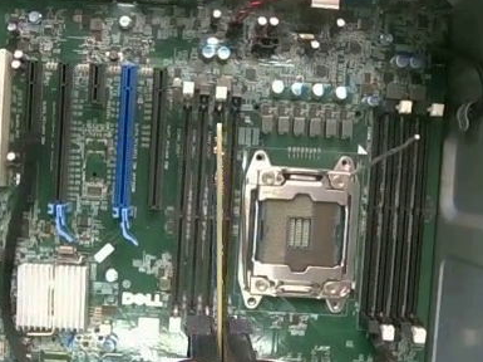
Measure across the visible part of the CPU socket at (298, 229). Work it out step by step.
Actual size ≈ 8.4 cm
Opposite edges: (295, 297), (302, 169)
Size in pixels = √((302 − 295)² + (297 − 169)²) = 128 px
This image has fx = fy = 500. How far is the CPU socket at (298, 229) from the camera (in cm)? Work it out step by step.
Depth = focal length × actual size / size in pixels = 500 × 8.4 / 128 = 32.8 cm
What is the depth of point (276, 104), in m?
0.325
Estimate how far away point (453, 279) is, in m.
0.310
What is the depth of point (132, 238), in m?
0.314
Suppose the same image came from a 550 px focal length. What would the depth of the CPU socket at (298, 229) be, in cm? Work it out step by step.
Depth = focal length × actual size / size in pixels = 550 × 8.4 / 128 = 36.1 cm
